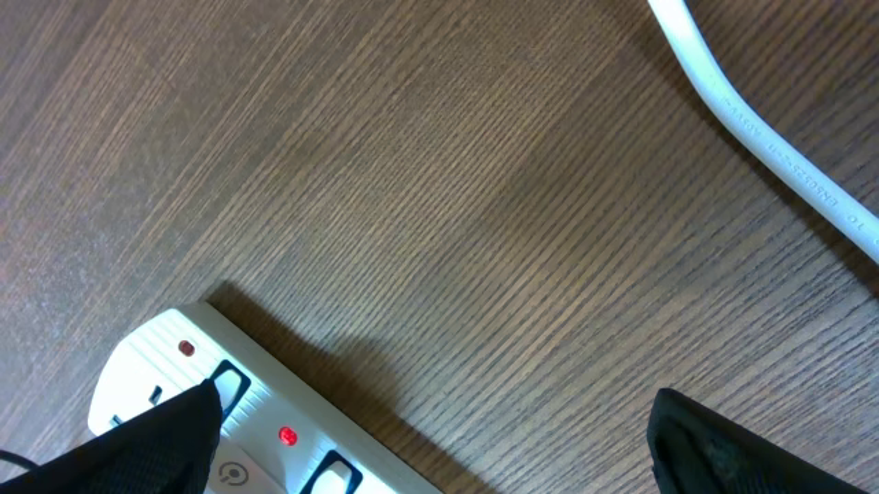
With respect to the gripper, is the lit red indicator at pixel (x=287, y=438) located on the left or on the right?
Left!
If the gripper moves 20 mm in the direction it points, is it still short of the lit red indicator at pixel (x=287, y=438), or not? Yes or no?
yes
